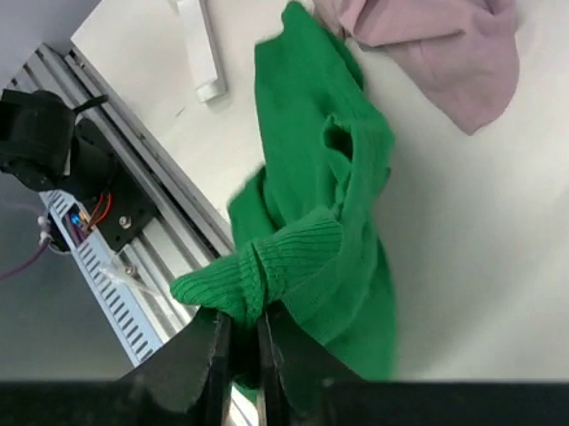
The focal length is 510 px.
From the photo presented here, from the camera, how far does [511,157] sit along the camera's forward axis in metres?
0.408

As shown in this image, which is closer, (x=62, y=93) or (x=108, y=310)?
(x=108, y=310)

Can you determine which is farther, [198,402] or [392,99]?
[392,99]

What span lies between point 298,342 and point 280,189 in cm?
34.9

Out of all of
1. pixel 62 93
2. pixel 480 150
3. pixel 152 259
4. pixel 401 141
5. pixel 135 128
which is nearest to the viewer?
pixel 480 150

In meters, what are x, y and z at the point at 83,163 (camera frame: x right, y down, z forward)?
(-0.219, -0.054, 0.539)

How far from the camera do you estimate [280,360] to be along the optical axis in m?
0.087

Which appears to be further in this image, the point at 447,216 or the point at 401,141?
the point at 401,141

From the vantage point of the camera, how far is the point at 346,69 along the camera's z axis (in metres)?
0.463

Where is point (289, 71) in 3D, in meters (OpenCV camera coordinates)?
(0.004, -0.136, 0.493)

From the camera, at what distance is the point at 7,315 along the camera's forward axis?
60.2 cm

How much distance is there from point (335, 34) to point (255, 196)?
6.97 inches

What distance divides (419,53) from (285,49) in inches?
5.22

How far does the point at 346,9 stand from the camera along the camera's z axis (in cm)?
45.9

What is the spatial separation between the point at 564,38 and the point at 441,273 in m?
0.214

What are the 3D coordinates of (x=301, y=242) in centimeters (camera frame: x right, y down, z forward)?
(0.4, 0.8, 13.7)

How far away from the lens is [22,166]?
1.567 feet

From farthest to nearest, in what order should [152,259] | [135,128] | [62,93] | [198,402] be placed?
[62,93] > [135,128] > [152,259] > [198,402]

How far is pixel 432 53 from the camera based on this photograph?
0.432 meters

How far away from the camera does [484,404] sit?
3.4 centimetres

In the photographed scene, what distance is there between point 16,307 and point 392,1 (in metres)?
0.539

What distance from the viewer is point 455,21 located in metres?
0.401

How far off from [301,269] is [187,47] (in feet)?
1.661
